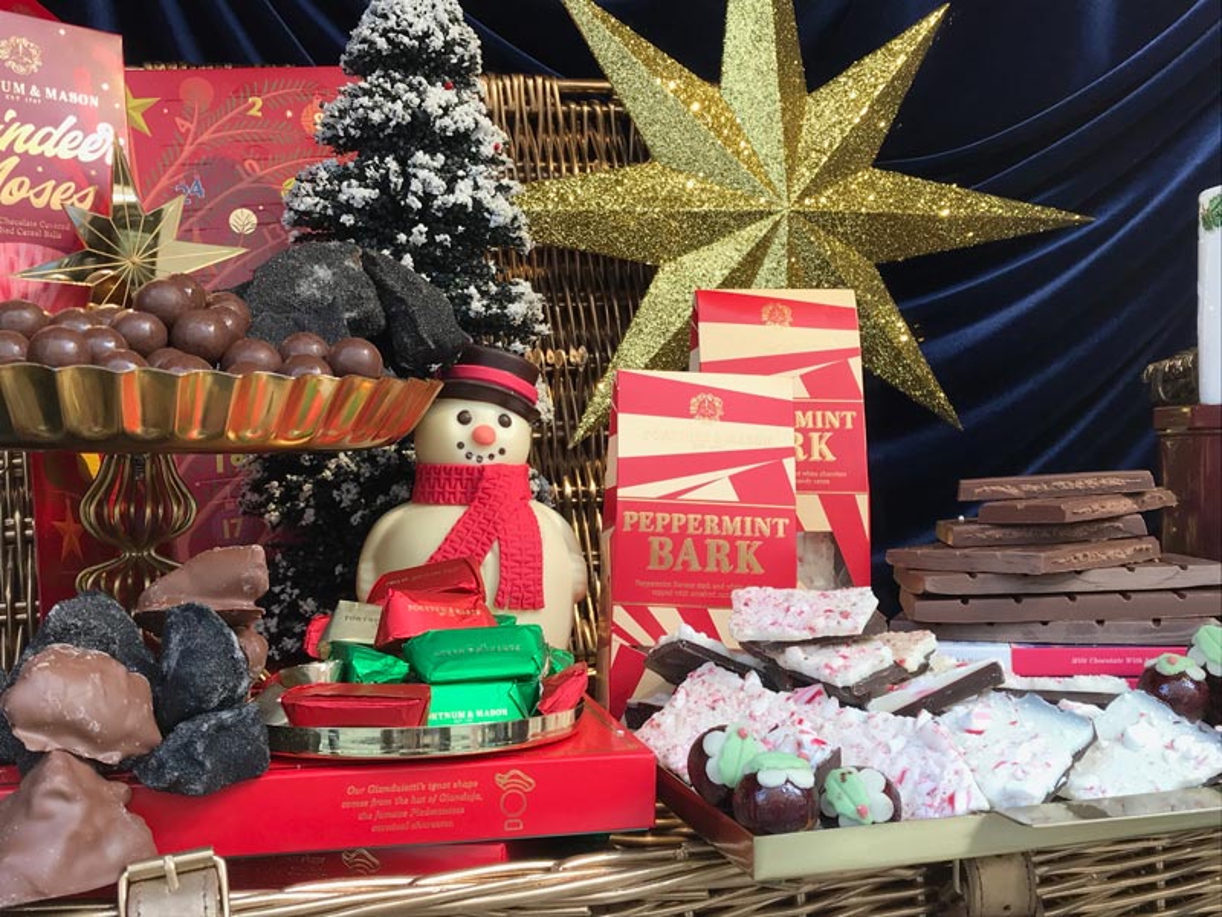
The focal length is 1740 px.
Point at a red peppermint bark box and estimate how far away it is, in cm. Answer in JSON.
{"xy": [692, 508], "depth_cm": 85.7}
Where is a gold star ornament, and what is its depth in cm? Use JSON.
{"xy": [127, 243], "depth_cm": 88.5}
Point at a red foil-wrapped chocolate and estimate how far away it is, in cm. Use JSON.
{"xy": [358, 705], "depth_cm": 67.2}
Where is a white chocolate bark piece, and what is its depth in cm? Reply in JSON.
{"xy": [799, 613], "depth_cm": 75.0}
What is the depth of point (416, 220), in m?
0.933
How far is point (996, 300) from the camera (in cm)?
117.5
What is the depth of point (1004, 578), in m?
0.839
